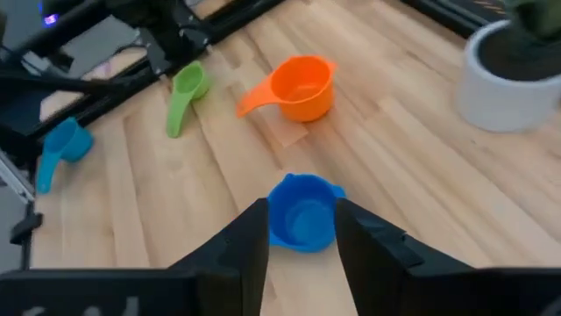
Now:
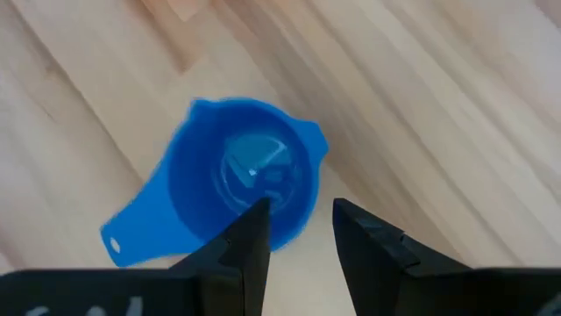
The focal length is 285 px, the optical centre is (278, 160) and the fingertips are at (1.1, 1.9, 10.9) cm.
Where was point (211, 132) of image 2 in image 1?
[291, 193]
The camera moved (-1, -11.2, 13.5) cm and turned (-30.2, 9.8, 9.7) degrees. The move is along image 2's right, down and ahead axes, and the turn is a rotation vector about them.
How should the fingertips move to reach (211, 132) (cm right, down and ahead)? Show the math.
Same point in image 1: (291, 193)
Lens distortion: small
With the camera's turn undone = (291, 193) rotated by (30.2, -9.8, -9.7) degrees = (232, 37)
Disparity in y = 37 − 132 = -95 px
Pixels from centre = 37 − 160 = -123 px
Depth = (focal length × move down − pixels from centre × move ahead) ÷ disparity = (285 × (-11.2) − (-123) × 13.5) ÷ (-95) = (-3192 − (-1660.5)) ÷ (-95) = -1531.5 ÷ (-95) = 16.1 cm
Right of the camera = (x − centre x) × depth ÷ focal length = (211 − 278) × 16.1 ÷ 285 = -3.8 cm
Down from the camera = (y − centre y) × depth ÷ focal length = (132 − 160) × 16.1 ÷ 285 = -1.6 cm
Offset = (right, down, depth) − fingertips = (-3.8, -1.6, 16.1) − (1.1, 1.9, 10.9) = (-4.9, -3.5, 5.2) cm
If I closed now, would that point be between the fingertips? no
